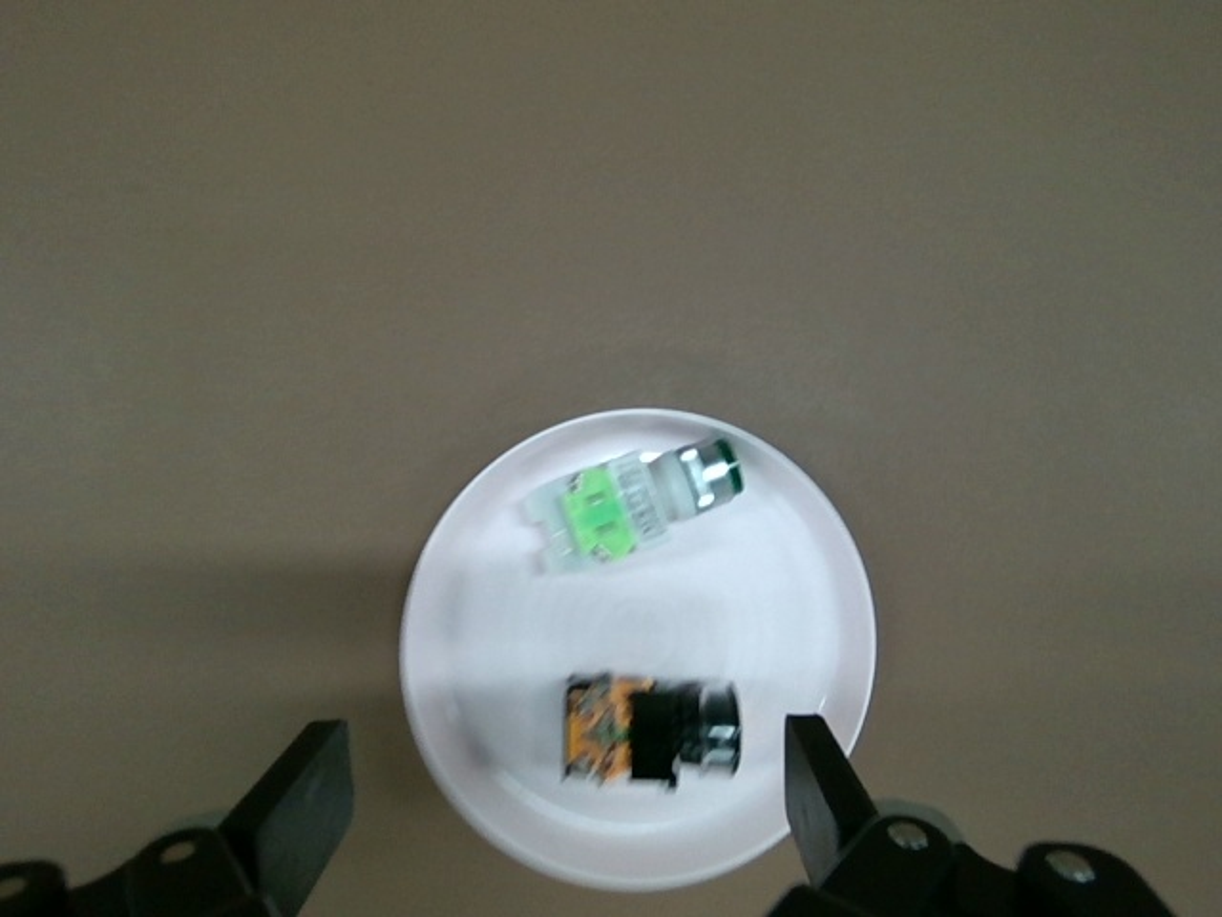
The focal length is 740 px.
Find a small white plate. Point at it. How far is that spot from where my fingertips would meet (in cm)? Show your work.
Where the fingertips would meet: at (566, 730), depth ≈ 16.4 cm
Small white plate: at (753, 597), depth ≈ 30.6 cm
Ahead = object depth − fingertip depth = 30.6 − 16.4 = 14.2 cm
Right of the fingertips ≈ 6.8 cm
Down from the fingertips ≈ -0.4 cm
Total distance = √(ahead² + right² + down²) = √(14.2² + 6.8² + (-0.4)²) = 15.7 cm
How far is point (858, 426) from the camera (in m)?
0.314
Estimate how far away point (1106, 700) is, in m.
0.316
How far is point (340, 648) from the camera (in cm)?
29.6
